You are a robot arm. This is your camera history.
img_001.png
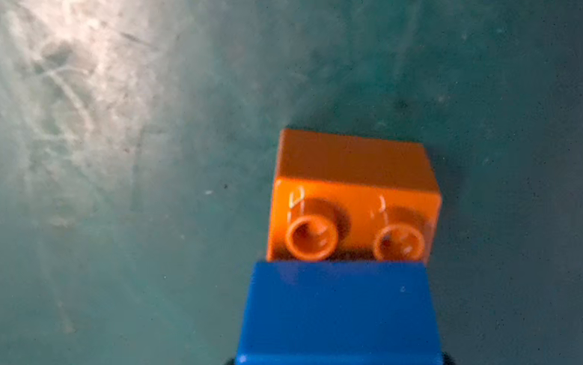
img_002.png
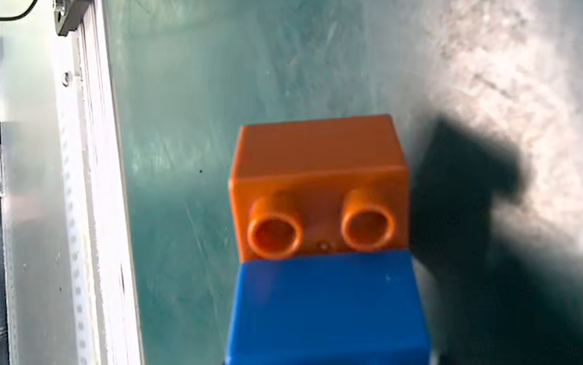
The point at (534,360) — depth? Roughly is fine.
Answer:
9 centimeters.
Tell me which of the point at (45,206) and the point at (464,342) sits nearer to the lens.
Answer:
The point at (464,342).
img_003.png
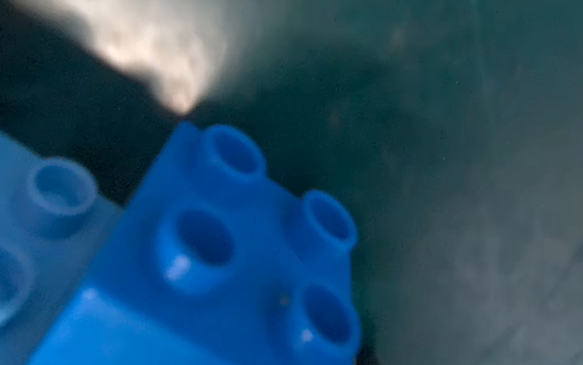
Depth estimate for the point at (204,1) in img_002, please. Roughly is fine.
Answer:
19 centimeters.
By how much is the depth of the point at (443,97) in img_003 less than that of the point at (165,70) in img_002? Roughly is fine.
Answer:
15 centimeters.
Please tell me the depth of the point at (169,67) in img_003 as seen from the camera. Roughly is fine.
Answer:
7 centimeters.
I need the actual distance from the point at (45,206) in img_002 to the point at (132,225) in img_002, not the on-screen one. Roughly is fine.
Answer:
26 centimeters.
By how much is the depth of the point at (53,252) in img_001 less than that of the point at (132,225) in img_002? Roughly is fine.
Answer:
15 centimeters.
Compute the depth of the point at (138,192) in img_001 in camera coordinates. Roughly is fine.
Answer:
12 centimeters.
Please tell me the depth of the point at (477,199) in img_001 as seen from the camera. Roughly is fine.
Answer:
12 centimeters.
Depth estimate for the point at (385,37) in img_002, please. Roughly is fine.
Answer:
11 centimeters.
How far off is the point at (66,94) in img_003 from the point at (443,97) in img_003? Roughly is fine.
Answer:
6 centimeters.
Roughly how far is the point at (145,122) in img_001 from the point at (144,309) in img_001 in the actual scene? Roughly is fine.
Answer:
5 centimeters.
